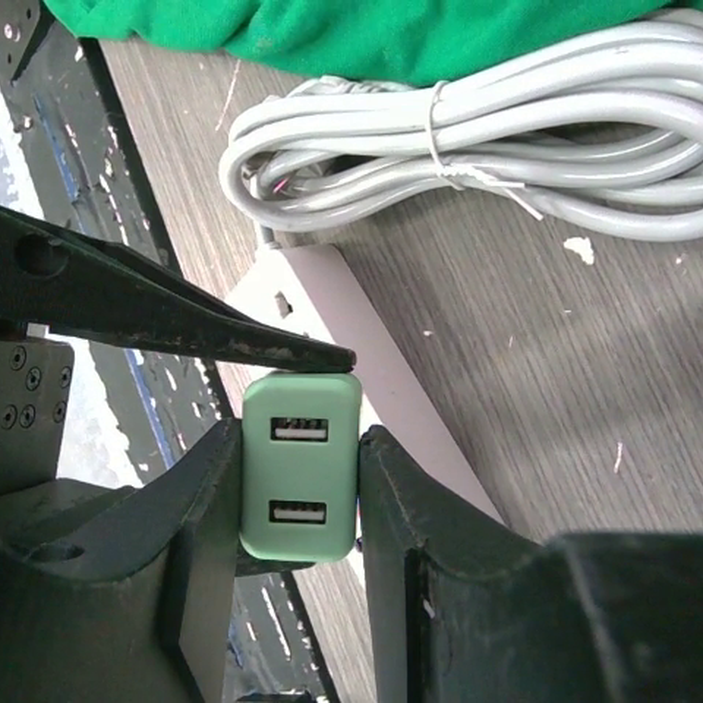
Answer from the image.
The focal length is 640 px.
**Question:** left or right to line up w/ the green cloth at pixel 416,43?
**Answer:** Right.

**Question:** Approach-axis distance from fingertips to the green cloth, please.
**Answer:** ~0.119 meters.

**Question:** I need the approach-axis distance from the fingertips to the white power strip at pixel 299,293.
**Answer:** ~0.086 meters.

**Question:** How far does the pale green USB plug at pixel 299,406 sit from the gripper fingertips?
**Answer:** ~0.017 meters.

